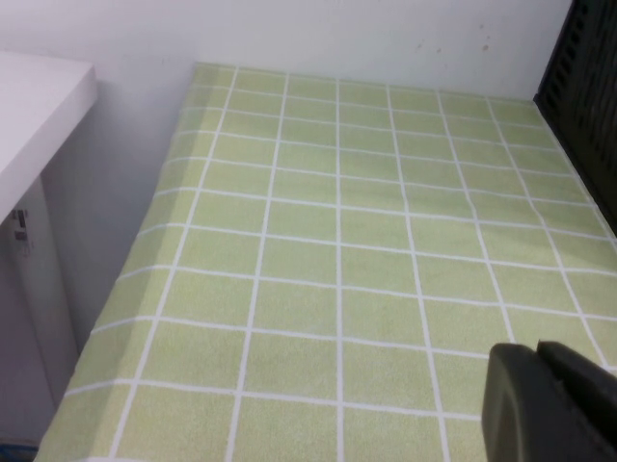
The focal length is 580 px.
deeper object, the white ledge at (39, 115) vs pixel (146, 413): white ledge at (39, 115)
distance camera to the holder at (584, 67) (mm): 510
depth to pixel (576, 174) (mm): 494
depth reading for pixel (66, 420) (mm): 265
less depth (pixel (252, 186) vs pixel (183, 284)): pixel (183, 284)
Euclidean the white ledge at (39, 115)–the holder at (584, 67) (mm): 464
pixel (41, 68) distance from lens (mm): 557
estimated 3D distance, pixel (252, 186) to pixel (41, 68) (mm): 277
